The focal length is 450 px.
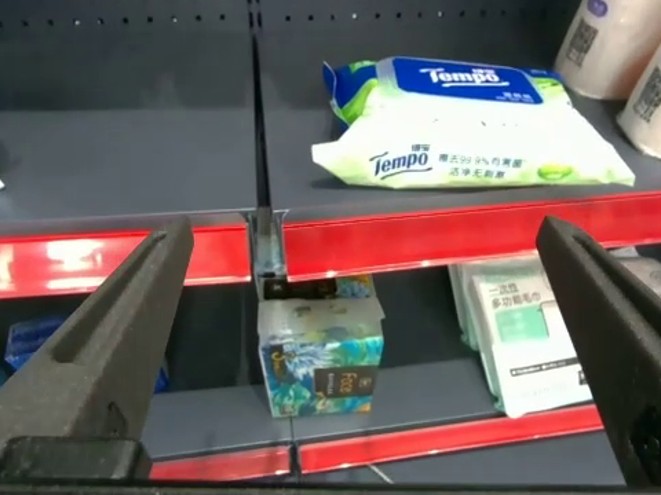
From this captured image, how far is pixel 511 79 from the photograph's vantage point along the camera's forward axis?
319 mm

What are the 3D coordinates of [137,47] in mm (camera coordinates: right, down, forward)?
(-194, -201, 458)

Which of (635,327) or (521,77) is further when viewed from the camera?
(521,77)

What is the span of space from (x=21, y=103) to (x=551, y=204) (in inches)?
16.61

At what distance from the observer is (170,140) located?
13.66 inches

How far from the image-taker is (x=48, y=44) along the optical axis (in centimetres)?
45.3

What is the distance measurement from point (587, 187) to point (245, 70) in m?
0.310

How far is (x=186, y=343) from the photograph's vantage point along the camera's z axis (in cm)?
69.3

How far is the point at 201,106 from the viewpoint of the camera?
1.259 ft

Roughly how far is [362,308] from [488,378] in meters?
0.279

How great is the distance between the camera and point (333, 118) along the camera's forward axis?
0.381m

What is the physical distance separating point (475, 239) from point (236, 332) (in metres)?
0.479

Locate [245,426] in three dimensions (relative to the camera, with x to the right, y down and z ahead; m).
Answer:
(-0.113, 0.242, 0.612)

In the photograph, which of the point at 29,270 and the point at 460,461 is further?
the point at 460,461

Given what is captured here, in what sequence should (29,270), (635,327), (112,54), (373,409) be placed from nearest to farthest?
(635,327), (29,270), (112,54), (373,409)

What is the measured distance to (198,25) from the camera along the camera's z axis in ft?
1.576

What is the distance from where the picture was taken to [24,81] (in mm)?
401

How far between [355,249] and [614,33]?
0.943ft

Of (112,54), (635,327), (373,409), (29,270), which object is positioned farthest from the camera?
(373,409)

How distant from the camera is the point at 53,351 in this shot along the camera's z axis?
0.253 feet

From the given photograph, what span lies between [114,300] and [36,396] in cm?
2.5

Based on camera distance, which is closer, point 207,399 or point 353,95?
point 353,95

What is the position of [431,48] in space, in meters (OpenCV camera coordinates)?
(0.106, -0.209, 0.480)
